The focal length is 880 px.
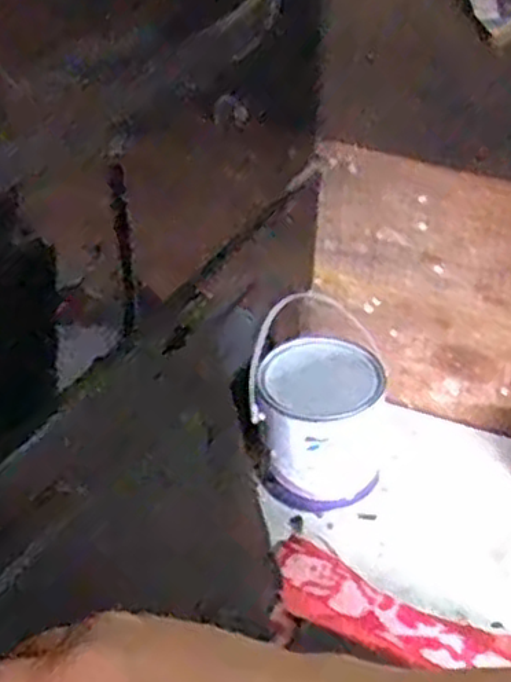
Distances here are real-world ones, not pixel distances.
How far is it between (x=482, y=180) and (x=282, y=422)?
337 millimetres

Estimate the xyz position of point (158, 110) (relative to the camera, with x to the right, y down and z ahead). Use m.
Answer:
(-0.105, -0.254, 1.002)

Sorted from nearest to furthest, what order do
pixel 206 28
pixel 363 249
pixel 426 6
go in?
pixel 426 6 < pixel 206 28 < pixel 363 249

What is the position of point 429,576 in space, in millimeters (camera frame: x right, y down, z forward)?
(185, 251, 914)

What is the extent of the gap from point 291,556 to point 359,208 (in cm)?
40.3

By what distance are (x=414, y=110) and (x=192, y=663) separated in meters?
0.774

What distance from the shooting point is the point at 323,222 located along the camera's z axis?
1.055 meters

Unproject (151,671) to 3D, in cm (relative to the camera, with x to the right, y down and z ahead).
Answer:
(-3.5, 11.3, 30.1)

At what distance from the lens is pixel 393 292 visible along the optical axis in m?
1.060

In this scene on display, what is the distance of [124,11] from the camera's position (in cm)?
95.8

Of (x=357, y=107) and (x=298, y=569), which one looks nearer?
(x=298, y=569)

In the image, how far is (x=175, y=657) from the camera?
0.308m

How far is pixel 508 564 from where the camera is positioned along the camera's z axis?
0.911m

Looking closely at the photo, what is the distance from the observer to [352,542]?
0.977 meters

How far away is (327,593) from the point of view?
0.874 metres

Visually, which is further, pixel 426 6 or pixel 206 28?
pixel 206 28

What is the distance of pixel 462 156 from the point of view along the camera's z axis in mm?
973

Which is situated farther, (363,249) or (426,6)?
(363,249)

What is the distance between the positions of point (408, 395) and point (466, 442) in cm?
10.0

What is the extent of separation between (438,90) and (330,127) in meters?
0.133

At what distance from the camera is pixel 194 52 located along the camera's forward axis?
95.5 cm

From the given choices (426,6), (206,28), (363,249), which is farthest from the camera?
(363,249)

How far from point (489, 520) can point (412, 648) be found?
20.2cm
